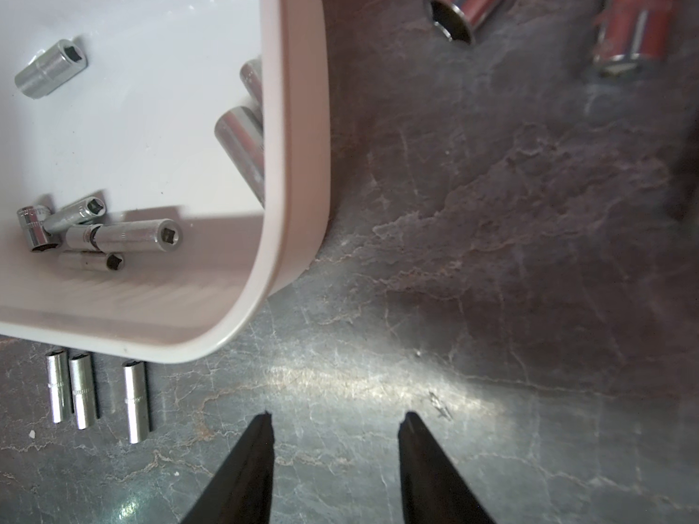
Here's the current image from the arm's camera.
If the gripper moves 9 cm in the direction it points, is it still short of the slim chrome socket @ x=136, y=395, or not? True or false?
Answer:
false
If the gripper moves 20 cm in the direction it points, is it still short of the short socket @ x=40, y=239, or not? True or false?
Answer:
false
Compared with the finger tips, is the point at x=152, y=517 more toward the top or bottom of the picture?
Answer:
bottom
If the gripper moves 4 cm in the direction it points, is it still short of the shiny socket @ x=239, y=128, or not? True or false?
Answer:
true
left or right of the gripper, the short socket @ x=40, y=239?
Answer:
left
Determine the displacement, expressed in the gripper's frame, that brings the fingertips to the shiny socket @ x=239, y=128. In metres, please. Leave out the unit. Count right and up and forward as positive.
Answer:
(-0.043, 0.072, 0.088)
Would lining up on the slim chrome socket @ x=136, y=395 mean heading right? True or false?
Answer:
false
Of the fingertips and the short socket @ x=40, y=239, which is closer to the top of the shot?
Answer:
the short socket @ x=40, y=239
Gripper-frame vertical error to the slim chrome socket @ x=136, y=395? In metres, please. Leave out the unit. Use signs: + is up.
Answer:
-0.070
